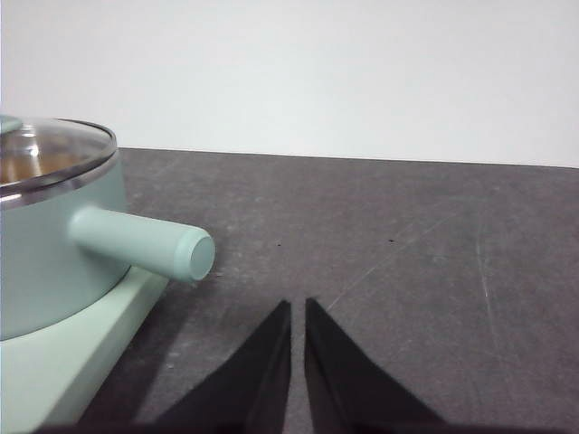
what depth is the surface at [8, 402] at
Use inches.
7.8 inches
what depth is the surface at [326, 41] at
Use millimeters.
654 millimeters
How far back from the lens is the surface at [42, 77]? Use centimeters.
72.3 centimeters
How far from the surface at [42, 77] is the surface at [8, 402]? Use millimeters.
695 millimeters
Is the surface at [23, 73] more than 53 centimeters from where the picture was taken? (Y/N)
Y
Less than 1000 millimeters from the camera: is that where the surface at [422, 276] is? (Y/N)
Y
